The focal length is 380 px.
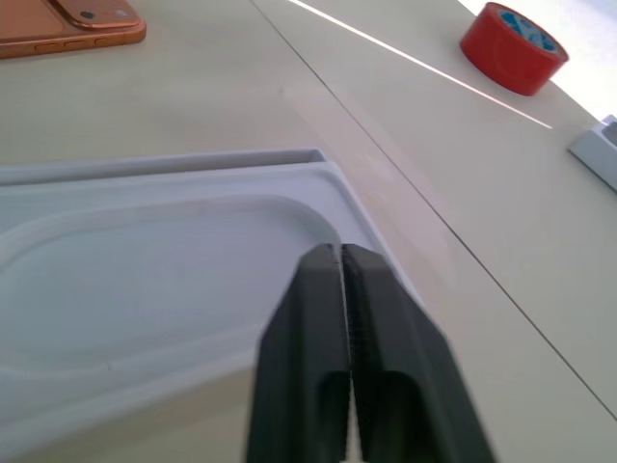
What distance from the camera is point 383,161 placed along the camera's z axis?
26.3 centimetres

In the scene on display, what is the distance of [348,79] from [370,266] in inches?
10.70

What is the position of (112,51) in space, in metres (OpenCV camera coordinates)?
(-0.115, -0.108, 0.226)

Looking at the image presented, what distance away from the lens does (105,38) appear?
0.725 ft

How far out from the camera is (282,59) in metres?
0.295

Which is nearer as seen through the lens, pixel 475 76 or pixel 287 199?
pixel 287 199

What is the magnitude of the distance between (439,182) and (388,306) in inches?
8.85

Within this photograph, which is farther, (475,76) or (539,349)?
(475,76)

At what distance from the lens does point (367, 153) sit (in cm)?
26.1

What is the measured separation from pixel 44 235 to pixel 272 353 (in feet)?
0.339

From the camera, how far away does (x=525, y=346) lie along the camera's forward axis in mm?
208

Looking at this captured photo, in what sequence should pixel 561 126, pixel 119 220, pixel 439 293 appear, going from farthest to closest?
pixel 561 126 → pixel 439 293 → pixel 119 220

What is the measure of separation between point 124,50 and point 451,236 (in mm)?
234

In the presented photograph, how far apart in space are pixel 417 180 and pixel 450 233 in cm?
4.5

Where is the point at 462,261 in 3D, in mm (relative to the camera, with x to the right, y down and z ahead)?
(96, 19, 230)

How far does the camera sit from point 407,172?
266mm

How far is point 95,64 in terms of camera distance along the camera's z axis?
8.47 inches

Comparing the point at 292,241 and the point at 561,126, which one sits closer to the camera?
the point at 292,241

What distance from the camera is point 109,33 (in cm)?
22.2

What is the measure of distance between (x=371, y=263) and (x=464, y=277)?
0.165 m

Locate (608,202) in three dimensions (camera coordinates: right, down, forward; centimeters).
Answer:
(29.3, -2.8, 36.1)

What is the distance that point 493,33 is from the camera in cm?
42.7

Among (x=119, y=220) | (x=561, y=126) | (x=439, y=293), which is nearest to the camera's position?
(x=119, y=220)
